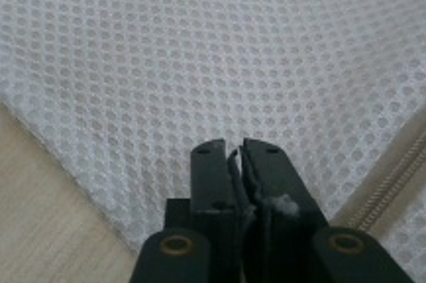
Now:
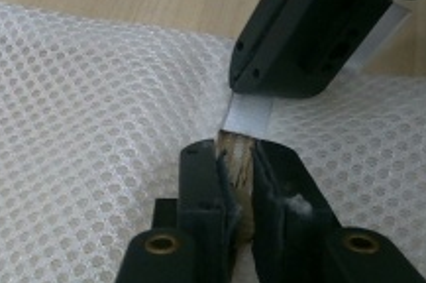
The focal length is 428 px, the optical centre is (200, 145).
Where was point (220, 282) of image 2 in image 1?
on the gripper
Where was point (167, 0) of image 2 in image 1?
out of view
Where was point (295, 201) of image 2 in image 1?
on the gripper
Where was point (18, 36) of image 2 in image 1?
out of view
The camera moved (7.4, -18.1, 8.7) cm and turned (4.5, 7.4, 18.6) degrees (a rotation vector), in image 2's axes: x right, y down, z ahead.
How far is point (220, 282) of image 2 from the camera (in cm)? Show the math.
Match in image 1: it moves with the camera, so can't triangulate
Depth ≈ 7.5 cm
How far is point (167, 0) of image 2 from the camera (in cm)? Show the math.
Match in image 1: out of view, so can't triangulate
Depth ≈ 15.2 cm
